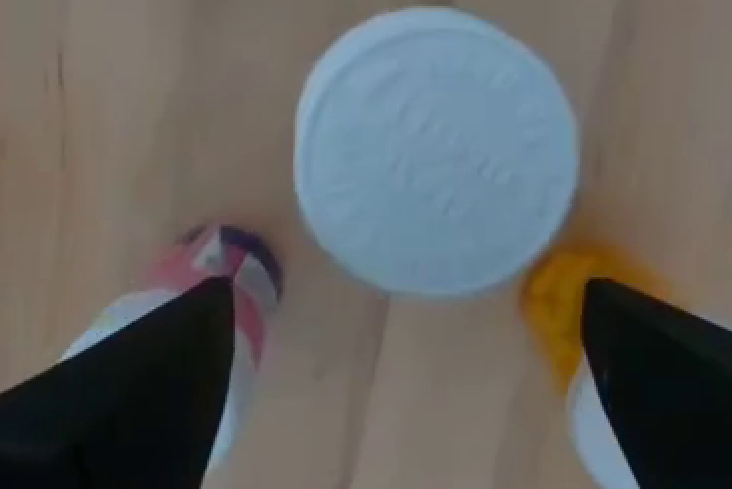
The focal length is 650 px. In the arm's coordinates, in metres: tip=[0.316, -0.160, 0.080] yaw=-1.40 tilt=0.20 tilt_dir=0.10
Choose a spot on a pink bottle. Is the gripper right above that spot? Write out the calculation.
Pink bottle: pixel (224, 260)
Going straight down, the gripper lands at: (420, 311)
Gap right in the image ~ -0.047 m
Gap up in the image ~ -0.006 m, ignoring height (the point only appears above the landing spot because of the viewpoint)
Image right, in the arm's axes = (cos(yaw), sin(yaw)) = (cos(-1.40), sin(-1.40)) = (0.170, -0.985)
Image up, in the arm's axes = (-sin(yaw), cos(yaw)) = (0.985, 0.170)
Move = gap right * image right + gap up * image up = -0.047 * (0.170, -0.985) + (-0.006) * (0.985, 0.170) = (-0.014, 0.045) m
Target = tip + move = (0.316, -0.160) + (-0.014, 0.045) = (0.302, -0.115) m
Distance to move = sqrt((-0.014)**2 + 0.045**2) = 0.047 m
Lined up (within 0.02 m)? 0.047 >= 0.02, so no
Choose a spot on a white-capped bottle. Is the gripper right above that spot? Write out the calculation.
White-capped bottle: pixel (439, 152)
Going straight down, the gripper lands at: (420, 311)
Gap right in the image ~ 0.003 m
Gap up in the image ~ 0.027 m
Image right, in the arm's axes = (cos(yaw), sin(yaw)) = (cos(-1.40), sin(-1.40)) = (0.170, -0.985)
Image up, in the arm's axes = (-sin(yaw), cos(yaw)) = (0.985, 0.170)
Move = gap right * image right + gap up * image up = 0.003 * (0.170, -0.985) + 0.027 * (0.985, 0.170) = (0.027, 0.002) m
Target = tip + move = (0.316, -0.160) + (0.027, 0.002) = (0.343, -0.158) m
Distance to move = sqrt(0.027**2 + 0.002**2) = 0.027 m
Lined up (within 0.02 m)? 0.027 >= 0.02, so no
